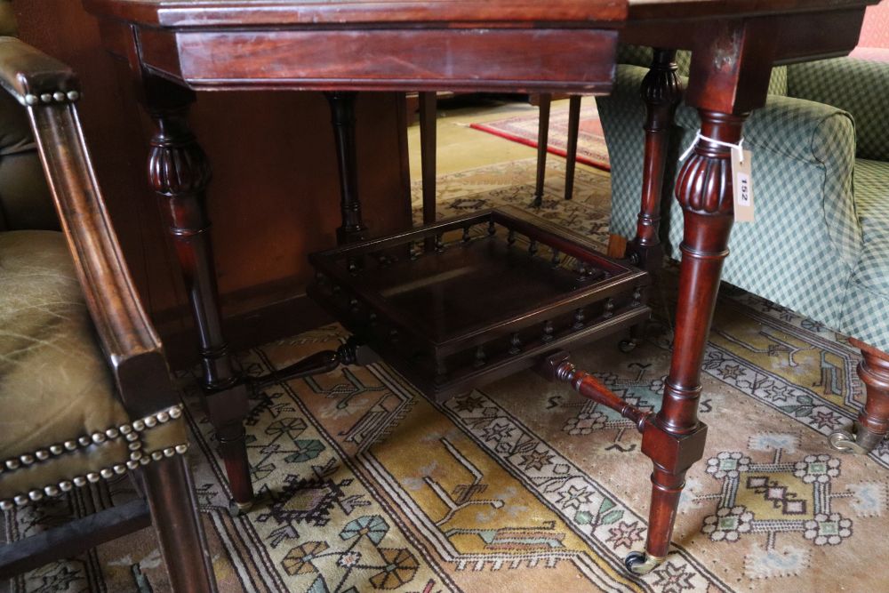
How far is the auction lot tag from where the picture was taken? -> Measured from the camera, the auction lot tag is 1.13 m away.
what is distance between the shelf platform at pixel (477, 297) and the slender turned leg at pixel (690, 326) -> A straight line from the shelf platform at pixel (477, 297) to the slender turned leg at pixel (690, 326) would be 0.53 m long.
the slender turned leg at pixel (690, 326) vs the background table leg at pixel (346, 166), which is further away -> Of the slender turned leg at pixel (690, 326) and the background table leg at pixel (346, 166), the one with the larger depth is the background table leg.
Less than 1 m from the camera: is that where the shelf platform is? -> No
